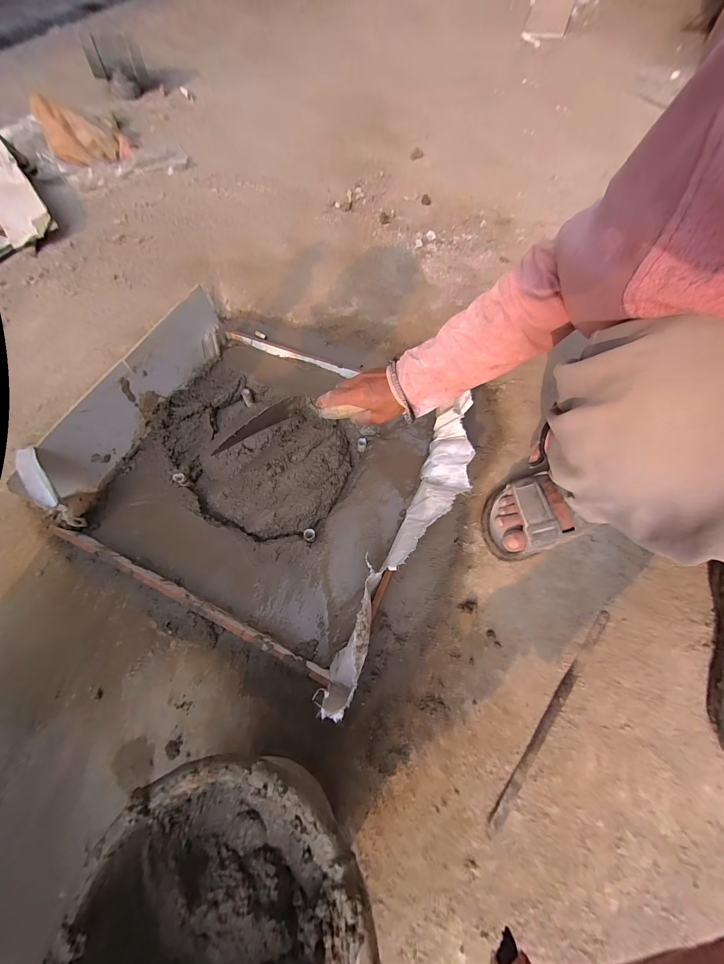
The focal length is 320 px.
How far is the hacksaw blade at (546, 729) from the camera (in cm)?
40.9
